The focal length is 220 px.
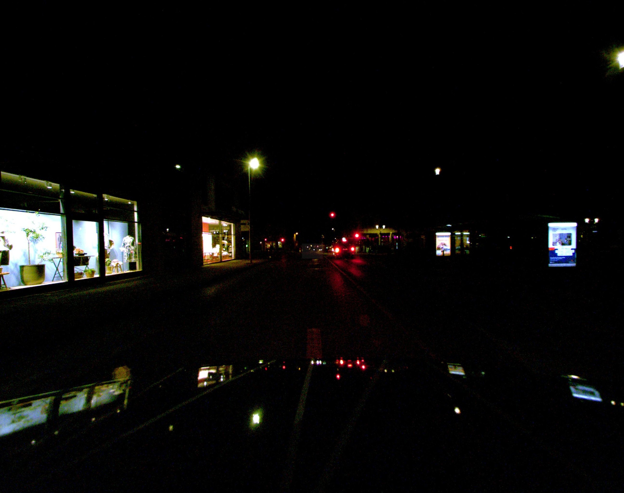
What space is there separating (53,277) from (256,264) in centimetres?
1133

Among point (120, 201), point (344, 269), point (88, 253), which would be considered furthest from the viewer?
point (344, 269)

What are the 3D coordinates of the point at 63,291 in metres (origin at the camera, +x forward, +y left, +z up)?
(7.17, 8.17, -1.39)

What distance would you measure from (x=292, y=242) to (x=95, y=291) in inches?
2167

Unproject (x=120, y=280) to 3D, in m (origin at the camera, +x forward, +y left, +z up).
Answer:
(9.22, 8.10, -1.31)

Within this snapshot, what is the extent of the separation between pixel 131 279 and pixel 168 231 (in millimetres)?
5387

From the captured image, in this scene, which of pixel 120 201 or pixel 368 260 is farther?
pixel 368 260

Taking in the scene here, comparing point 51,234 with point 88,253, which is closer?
point 51,234

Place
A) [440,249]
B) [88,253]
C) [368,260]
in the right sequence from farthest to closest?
[368,260] > [440,249] > [88,253]

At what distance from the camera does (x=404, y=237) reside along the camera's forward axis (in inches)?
1474

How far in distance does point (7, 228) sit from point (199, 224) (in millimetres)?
8875

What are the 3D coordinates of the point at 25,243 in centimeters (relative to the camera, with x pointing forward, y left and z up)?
(688, 904, 17)

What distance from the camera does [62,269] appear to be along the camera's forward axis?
723 cm

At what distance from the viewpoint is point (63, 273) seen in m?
7.88

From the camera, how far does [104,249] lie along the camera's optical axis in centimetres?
900

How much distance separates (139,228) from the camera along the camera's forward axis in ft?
33.4

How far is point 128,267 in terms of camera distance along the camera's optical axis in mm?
10844

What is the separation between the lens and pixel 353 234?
45898 millimetres

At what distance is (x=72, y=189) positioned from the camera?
7.43m

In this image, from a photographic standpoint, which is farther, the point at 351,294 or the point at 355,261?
the point at 355,261

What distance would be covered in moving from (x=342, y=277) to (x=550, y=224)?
29.5 ft

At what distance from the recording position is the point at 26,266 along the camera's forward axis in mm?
6915

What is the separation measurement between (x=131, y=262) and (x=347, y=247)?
1696 cm
